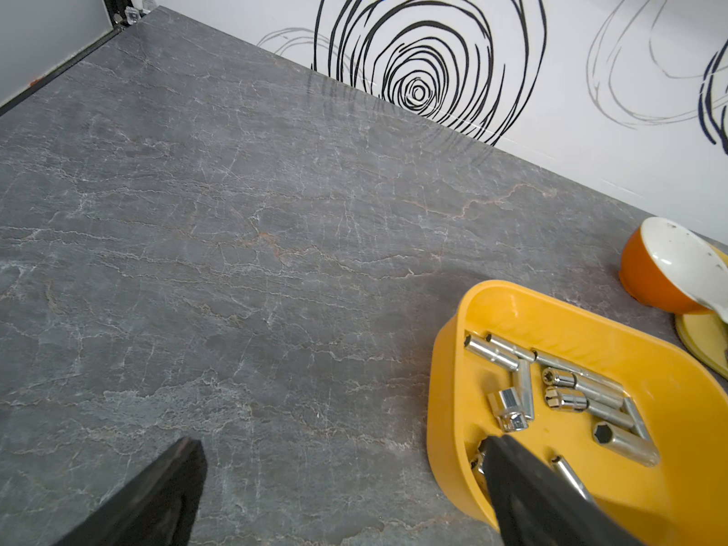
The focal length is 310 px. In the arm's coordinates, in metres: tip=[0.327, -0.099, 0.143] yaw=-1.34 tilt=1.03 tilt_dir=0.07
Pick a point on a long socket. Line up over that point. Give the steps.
Long socket: pixel (608, 435)
Spot straight below the gripper: (290, 461)
Error right in the image ≈ 0.268 m
Error up in the image ≈ 0.020 m
Image right, in the arm's axes = (cos(yaw), sin(yaw)) = (cos(-1.34), sin(-1.34)) = (0.229, -0.973)
Image up, in the arm's axes = (-sin(yaw), cos(yaw)) = (0.973, 0.229)
Move = error right · image right + error up · image up = 0.268 · (0.229, -0.973) + 0.020 · (0.973, 0.229) = (0.081, -0.256) m
Goal = tip + move = (0.327, -0.099) + (0.081, -0.256) = (0.408, -0.355) m
Distance to move = √(0.081² + (-0.256)²) = 0.269 m
Already lined up (within 0.02 m)? 0.269 ≥ 0.02, so no
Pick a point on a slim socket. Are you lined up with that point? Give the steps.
Slim socket: pixel (557, 378)
Spot straight below the gripper: (290, 461)
Error right in the image ≈ 0.235 m
Error up in the image ≈ 0.063 m
Image right, in the arm's axes = (cos(yaw), sin(yaw)) = (cos(-1.34), sin(-1.34)) = (0.229, -0.973)
Image up, in the arm's axes = (-sin(yaw), cos(yaw)) = (0.973, 0.229)
Move = error right · image right + error up · image up = 0.235 · (0.229, -0.973) + 0.063 · (0.973, 0.229) = (0.115, -0.214) m
Goal = tip + move = (0.327, -0.099) + (0.115, -0.214) = (0.442, -0.313) m
Distance to move = √(0.115² + (-0.214)²) = 0.243 m
Lined up (within 0.02 m)? 0.243 ≥ 0.02, so no
